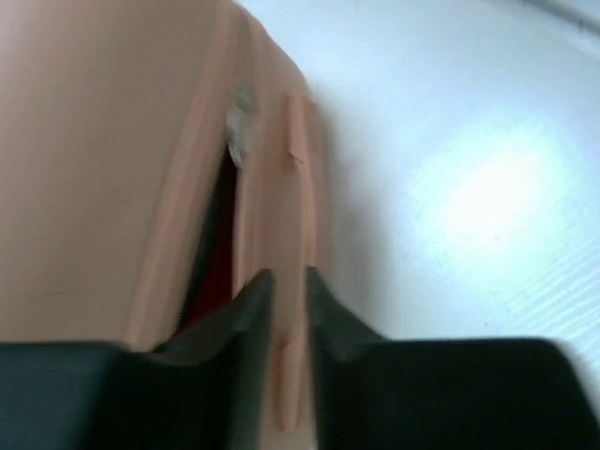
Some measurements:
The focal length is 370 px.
Compare the depth of point 558,75 and point 142,313; which is closer to the camera?
=> Pretty sure it's point 142,313.
Compare the depth of point 142,131 and point 320,296; which is closer to the camera?
=> Pretty sure it's point 320,296.
Is point 474,158 less than 14 centimetres away from where the picture was taken?
=> No.
Estimate the camera's range to point 573,36.
=> Depth: 24.0 centimetres.
